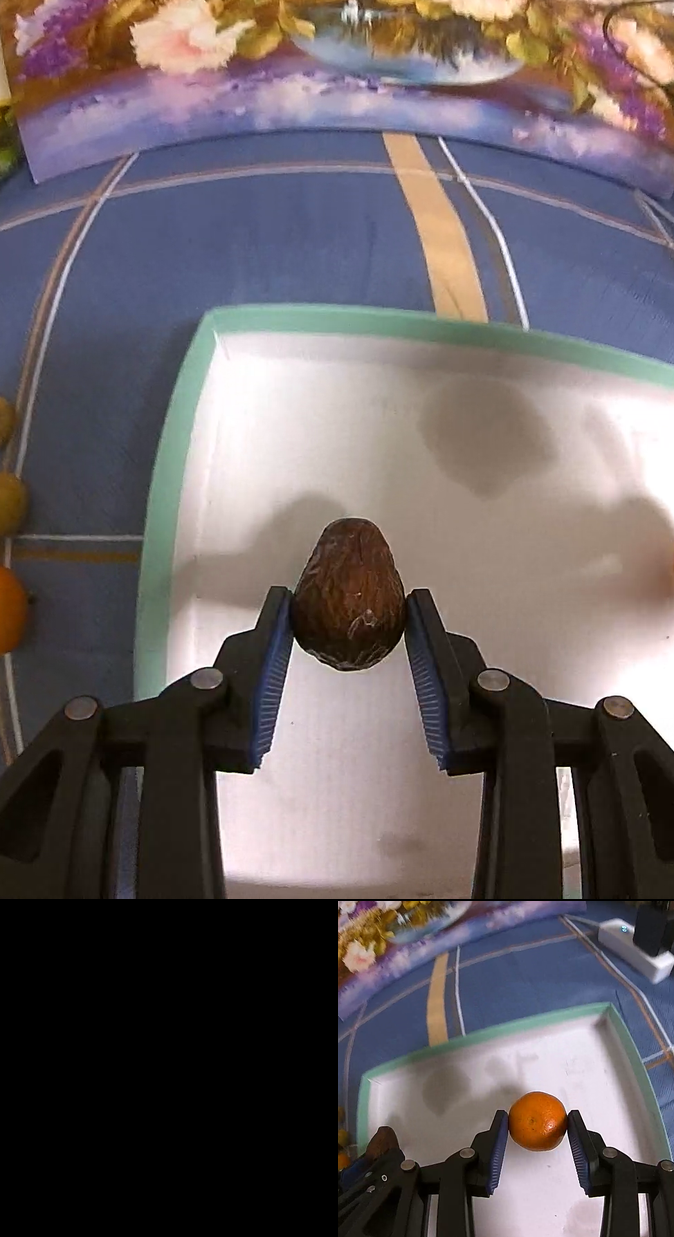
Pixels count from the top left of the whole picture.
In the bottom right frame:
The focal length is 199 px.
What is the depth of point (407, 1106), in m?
0.180
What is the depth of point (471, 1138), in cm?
16.1
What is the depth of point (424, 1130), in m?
0.168
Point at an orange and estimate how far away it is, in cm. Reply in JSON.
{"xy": [537, 1120], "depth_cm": 10.7}
